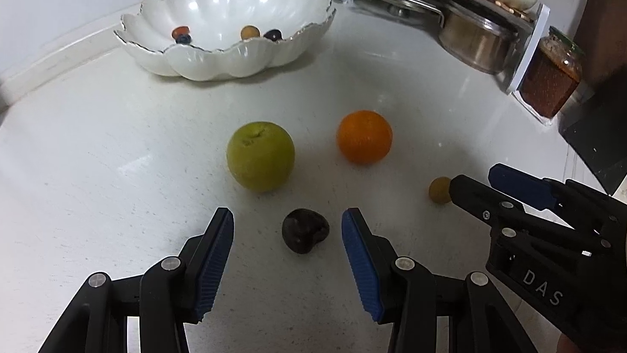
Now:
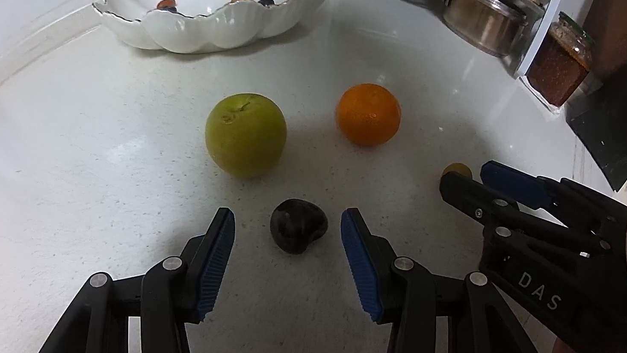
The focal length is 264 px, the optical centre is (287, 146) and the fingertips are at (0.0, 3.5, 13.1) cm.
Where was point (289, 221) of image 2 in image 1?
[297, 227]
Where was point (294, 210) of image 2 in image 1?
[301, 217]
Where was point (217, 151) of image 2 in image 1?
[239, 170]
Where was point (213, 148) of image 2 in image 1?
[234, 168]
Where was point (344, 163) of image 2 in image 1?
[344, 179]
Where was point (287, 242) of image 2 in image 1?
[295, 244]
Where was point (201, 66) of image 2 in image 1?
[216, 93]
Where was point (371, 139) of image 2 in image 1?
[367, 158]
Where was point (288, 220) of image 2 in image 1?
[297, 226]
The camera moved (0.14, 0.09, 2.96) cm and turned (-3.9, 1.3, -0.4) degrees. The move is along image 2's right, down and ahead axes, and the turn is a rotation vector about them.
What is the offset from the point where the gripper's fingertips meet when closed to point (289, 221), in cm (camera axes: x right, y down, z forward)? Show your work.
Same point in image 1: (297, 227)
Lens distortion: small
Without the rotation = (297, 227) rotated by (3.9, -1.3, 0.4) degrees = (290, 208)
Disparity in y = 208 - 221 = -13 px
Pixels from centre = 208 - 146 = 62 px
Depth = (focal length · move down - pixels from centre · move ahead) / disparity = (264 · 0.09 - 62 · 2.96) / (-13) = (23.76 - 183.52) / (-13) = -159.76 / (-13) = 12.3 cm
Right of the camera = (x - centre x) · depth / focal length = (289 - 287) · 12.3 / 264 = 0.1 cm
Down from the camera = (y - centre y) · depth / focal length = (221 - 146) · 12.3 / 264 = 3.5 cm
Offset = (right, down, depth) - fingertips = (0.1, 3.5, 12.3) - (0.0, 3.5, 13.1) = (0.1, 0.0, -0.8) cm
If I closed now, would that point be between the fingertips? yes
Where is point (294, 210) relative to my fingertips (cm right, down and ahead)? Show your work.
Same point in image 1: (301, 217)
Lens distortion: too large to triangulate
Depth by eye ≈ 12.7 cm
Right of the camera = (x - centre x) · depth / focal length = (294 - 287) · 12.7 / 264 = 0.3 cm
Down from the camera = (y - centre y) · depth / focal length = (210 - 146) · 12.7 / 264 = 3.1 cm
Offset = (right, down, depth) - fingertips = (0.3, 3.1, 12.7) - (0.0, 3.5, 13.1) = (0.3, -0.4, -0.4) cm
If I closed now, would that point be between the fingertips? yes
